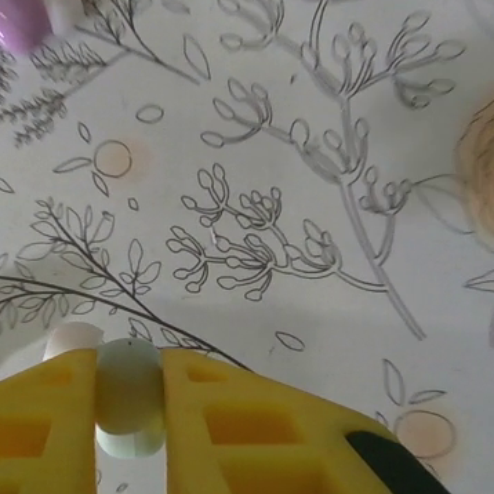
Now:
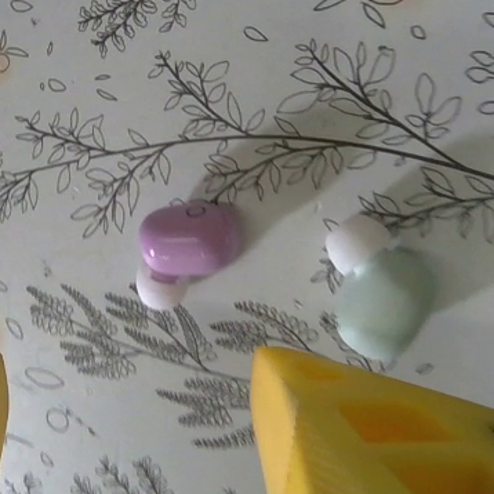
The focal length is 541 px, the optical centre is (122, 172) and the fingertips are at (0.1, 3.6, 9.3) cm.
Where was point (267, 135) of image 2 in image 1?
[7, 277]
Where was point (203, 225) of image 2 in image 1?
out of view
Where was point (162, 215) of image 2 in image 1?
out of view
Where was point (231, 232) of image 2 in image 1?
out of view
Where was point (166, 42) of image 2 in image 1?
out of view
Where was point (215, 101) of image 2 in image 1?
out of view
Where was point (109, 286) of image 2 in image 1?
out of view
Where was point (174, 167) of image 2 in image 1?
out of view
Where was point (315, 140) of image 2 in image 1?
[47, 285]
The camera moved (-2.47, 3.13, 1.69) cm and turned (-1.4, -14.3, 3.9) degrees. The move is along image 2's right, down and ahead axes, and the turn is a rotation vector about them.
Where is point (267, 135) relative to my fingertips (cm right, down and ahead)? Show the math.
Same point in image 1: (7, 277)
Lens distortion: small
Corrected for the turn = (7, 277) rotated by (1.4, 14.3, -3.9) degrees = (151, 264)
Parallax in y = 264 - 135 = 129 px
Pixels from centre = 264 - 172 = 92 px
Depth = (focal length × move down - pixels from centre × move ahead) / parallax = (541 × 3.13 - 92 × 1.69) / 129 = (1693.33 - 155.48) / 129 = 1537.85 / 129 = 11.9 cm
Right of the camera = (x - centre x) × depth / focal length = (267 - 122) × 11.9 / 541 = 3.2 cm
Down from the camera = (y - centre y) × depth / focal length = (135 - 172) × 11.9 / 541 = -0.8 cm
From the fingertips = (right, down, depth) - fingertips = (3.2, -0.8, 11.9) - (0.1, 3.6, 9.3) = (3.1, -4.4, 2.6) cm
Between the fingers? no
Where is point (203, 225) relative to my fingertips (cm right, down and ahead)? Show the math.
Same point in image 1: out of view, so can't triangulate
Estimated depth ≈ 11.2 cm
Right of the camera = (x - centre x) × depth / focal length = (203 - 122) × 11.2 / 541 = 1.7 cm
Down from the camera = (y - centre y) × depth / focal length = (225 - 172) × 11.2 / 541 = 1.1 cm
From the fingertips = (right, down, depth) - fingertips = (1.7, 1.1, 11.2) - (0.1, 3.6, 9.3) = (1.6, -2.5, 1.9) cm
Between the fingers? no
